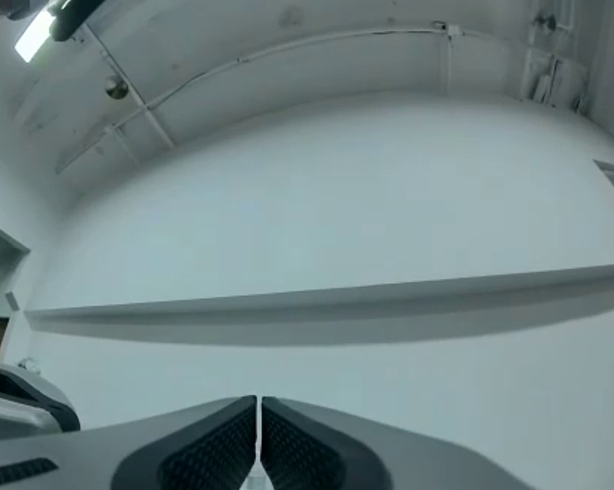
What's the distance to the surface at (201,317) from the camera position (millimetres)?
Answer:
Its depth is about 925 mm.
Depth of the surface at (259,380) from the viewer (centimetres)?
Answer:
Maybe 72.6 cm.
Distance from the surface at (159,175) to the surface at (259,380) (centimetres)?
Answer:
170.2 cm or so.
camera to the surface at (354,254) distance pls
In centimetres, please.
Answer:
The surface at (354,254) sits about 81.3 cm away.
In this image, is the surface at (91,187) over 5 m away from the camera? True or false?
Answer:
False
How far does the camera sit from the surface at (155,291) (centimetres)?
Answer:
Somewhere near 87.1 cm.
